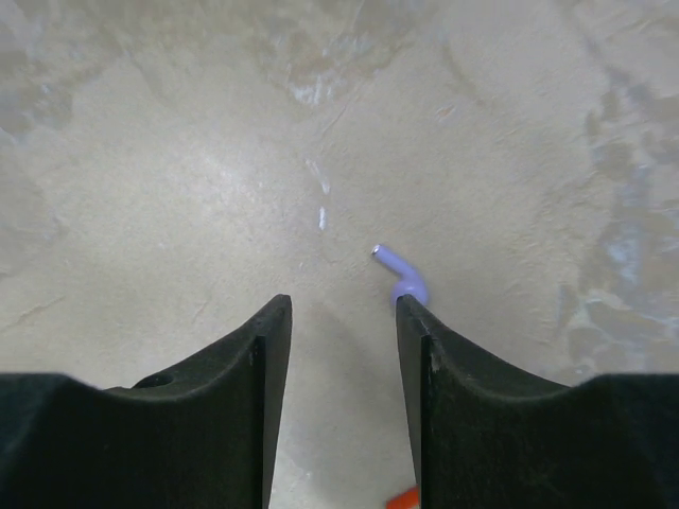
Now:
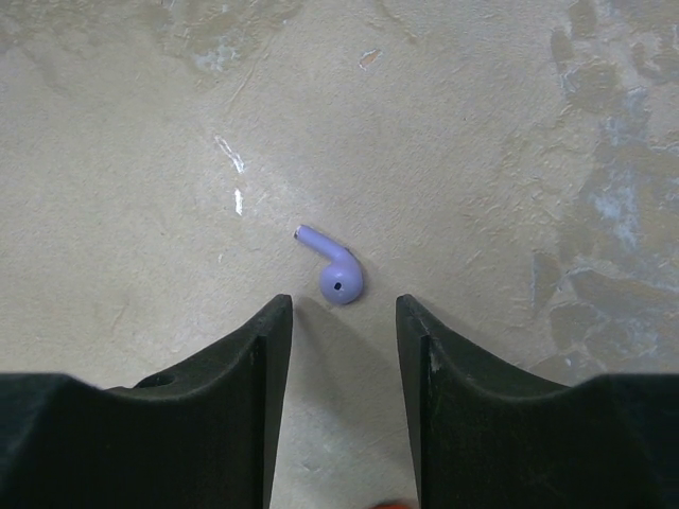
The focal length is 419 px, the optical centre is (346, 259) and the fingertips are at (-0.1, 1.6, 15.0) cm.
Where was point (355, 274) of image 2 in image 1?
[421, 290]
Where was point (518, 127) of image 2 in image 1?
[556, 184]
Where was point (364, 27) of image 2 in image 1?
[442, 86]
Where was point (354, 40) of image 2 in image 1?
[433, 96]
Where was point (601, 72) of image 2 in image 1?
[620, 148]
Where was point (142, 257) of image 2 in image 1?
[229, 258]
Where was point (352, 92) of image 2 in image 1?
[428, 139]
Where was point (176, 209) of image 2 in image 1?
[265, 219]
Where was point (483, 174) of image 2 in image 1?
[526, 217]
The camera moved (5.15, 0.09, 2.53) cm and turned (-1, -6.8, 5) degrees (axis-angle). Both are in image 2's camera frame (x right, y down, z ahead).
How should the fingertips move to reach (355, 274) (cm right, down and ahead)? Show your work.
In image 1: (421, 290)
Lens distortion: small
With the camera's turn undone = (421, 290) rotated by (1, 6.8, -5) degrees = (476, 274)
Disparity in x = 476 − 355 = 121 px
Pixels from centre = 476 − 346 = 130 px
Depth = (focal length × move right − pixels from centre × move ahead) / disparity = (419 × 5.15 − 130 × 2.53) / 121 = (2157.85 − 328.9) / 121 = 1828.95 / 121 = 15.1 cm
Right of the camera = (x − centre x) × depth / focal length = (355 − 346) × 15.1 / 419 = 0.3 cm
Down from the camera = (y − centre y) × depth / focal length = (274 − 259) × 15.1 / 419 = 0.5 cm
Offset = (right, down, depth) − fingertips = (0.3, 0.5, 15.1) − (-0.1, 1.6, 15.0) = (0.4, -1.1, 0.1) cm
Would closing now pinch that exact spot? maybe
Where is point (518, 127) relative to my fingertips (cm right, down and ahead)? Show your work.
In image 1: (556, 184)
Lens distortion: small
With the camera's turn undone = (556, 184) rotated by (1, 6.8, -5) degrees = (615, 149)
Disparity in x = 615 − 518 = 97 px
Pixels from centre = 615 − 346 = 269 px
Depth = (focal length × move right − pixels from centre × move ahead) / disparity = (419 × 5.15 − 269 × 2.53) / 97 = (2157.85 − 680.57) / 97 = 1477.28 / 97 = 15.2 cm
Right of the camera = (x − centre x) × depth / focal length = (518 − 346) × 15.2 / 419 = 6.2 cm
Down from the camera = (y − centre y) × depth / focal length = (127 − 259) × 15.2 / 419 = -4.8 cm
Offset = (right, down, depth) − fingertips = (6.2, -4.8, 15.2) − (-0.1, 1.6, 15.0) = (6.3, -6.4, 0.2) cm
Would closing now pinch that exact spot? no
